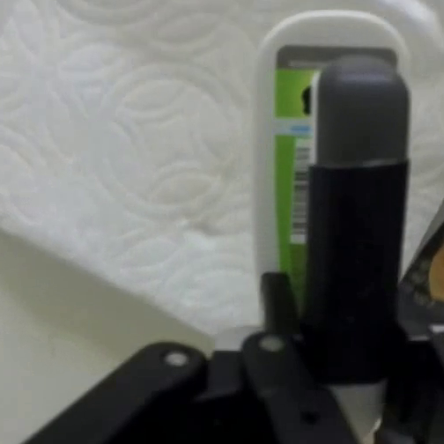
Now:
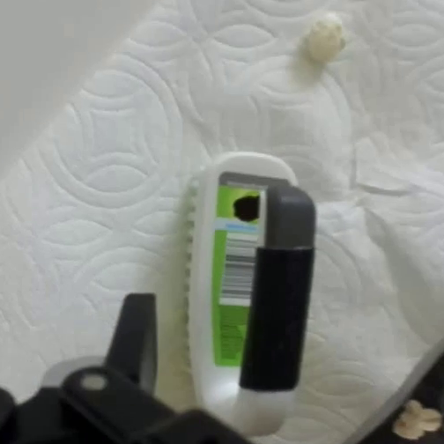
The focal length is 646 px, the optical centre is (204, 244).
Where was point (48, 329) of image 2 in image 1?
[92, 162]
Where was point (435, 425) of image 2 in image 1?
out of view
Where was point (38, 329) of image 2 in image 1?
[81, 164]
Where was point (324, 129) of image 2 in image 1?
out of view
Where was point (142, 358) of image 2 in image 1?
on the gripper
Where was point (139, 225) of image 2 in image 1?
[159, 35]
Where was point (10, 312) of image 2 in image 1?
[49, 151]
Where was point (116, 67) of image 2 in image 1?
out of view
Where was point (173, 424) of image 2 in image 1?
on the gripper
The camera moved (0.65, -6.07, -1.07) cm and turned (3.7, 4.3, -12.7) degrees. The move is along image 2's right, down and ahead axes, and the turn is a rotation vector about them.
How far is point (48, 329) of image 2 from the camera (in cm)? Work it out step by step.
In image 1: (92, 162)
Lens distortion: small
Without the rotation = (92, 162) rotated by (-3.7, -4.3, 12.7) degrees = (59, 175)
Parallax in y = 175 − 329 = -154 px
Pixels from centre = 175 − 244 = -69 px
Depth = (focal length × move down − pixels from centre × move ahead) / parallax = (646 × (-6.07) − (-69) × (-1.07)) / (-154) = (-3921.22 − 73.83) / (-154) = -3995.05 / (-154) = 25.9 cm
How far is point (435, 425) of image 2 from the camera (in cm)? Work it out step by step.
In image 1: out of view, so can't triangulate
Depth by eye ≈ 29.0 cm
